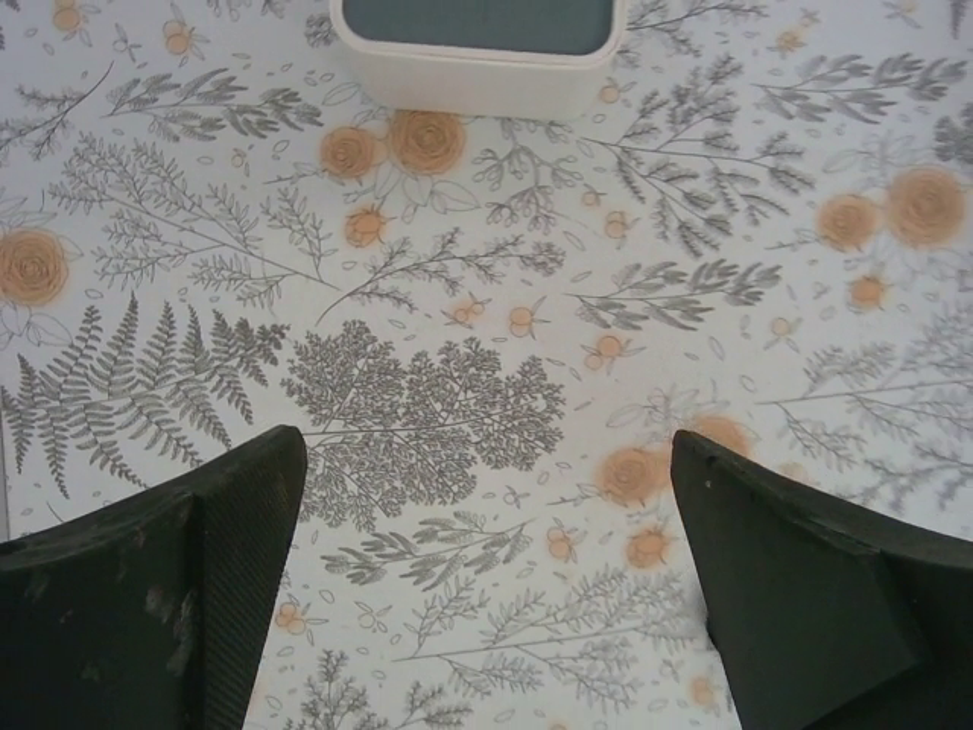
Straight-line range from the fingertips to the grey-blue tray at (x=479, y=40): 18.7cm.
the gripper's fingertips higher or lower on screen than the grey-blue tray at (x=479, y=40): Lower.
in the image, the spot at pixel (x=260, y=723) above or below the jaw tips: Below.
